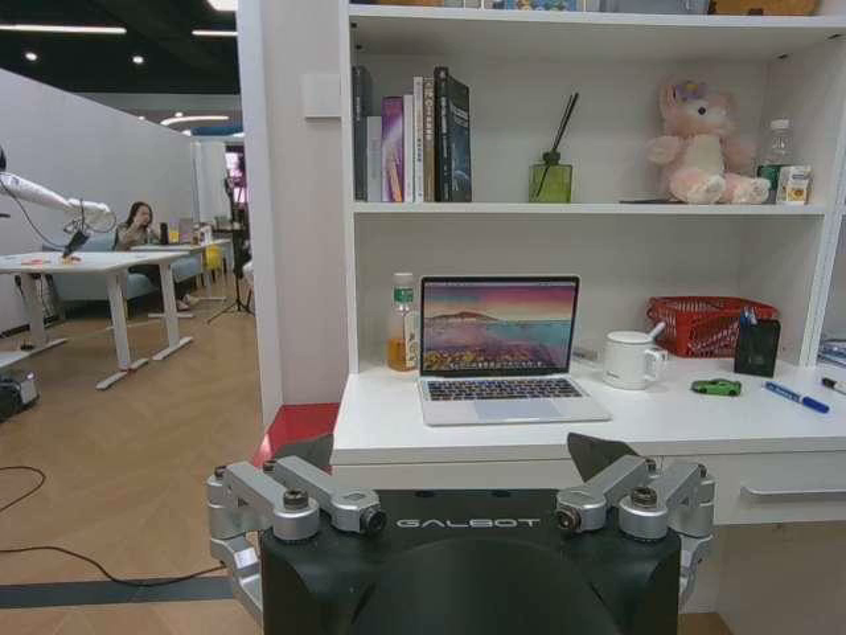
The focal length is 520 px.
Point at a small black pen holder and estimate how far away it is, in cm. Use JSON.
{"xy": [756, 351], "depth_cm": 105.6}
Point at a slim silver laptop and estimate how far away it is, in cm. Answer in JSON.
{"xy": [495, 334], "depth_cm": 99.8}
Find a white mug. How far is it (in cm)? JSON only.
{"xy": [636, 364], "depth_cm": 97.2}
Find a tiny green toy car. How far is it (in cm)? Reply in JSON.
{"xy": [709, 386], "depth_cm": 96.2}
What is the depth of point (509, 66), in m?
1.173
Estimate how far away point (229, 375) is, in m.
3.413
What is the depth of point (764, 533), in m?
1.220
